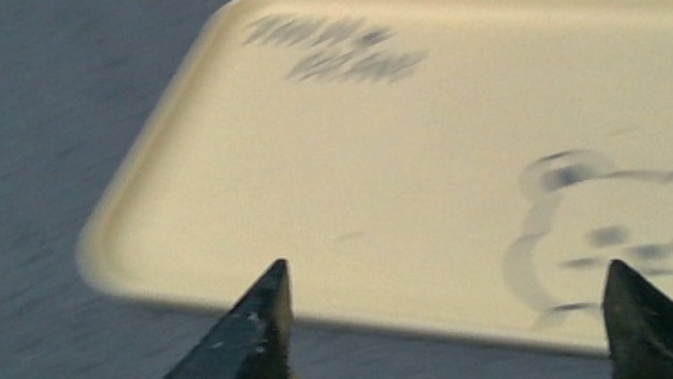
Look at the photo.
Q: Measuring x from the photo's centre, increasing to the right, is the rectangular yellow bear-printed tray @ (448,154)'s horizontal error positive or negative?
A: positive
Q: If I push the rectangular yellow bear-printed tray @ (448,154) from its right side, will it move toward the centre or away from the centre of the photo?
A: toward the centre
